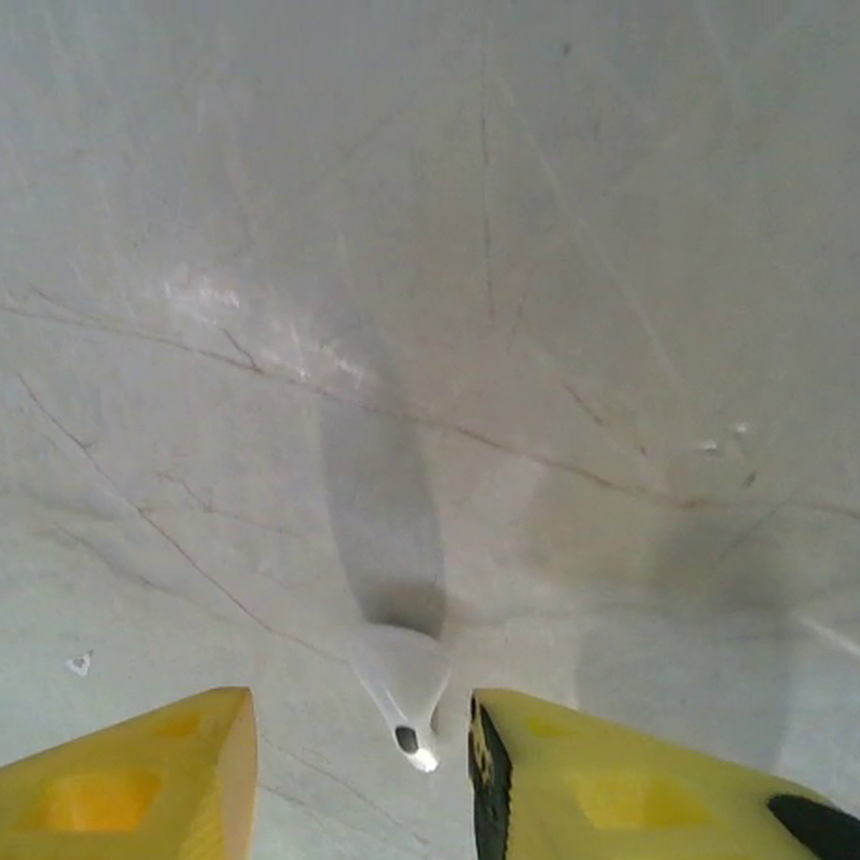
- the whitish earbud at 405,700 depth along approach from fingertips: 2.1cm.
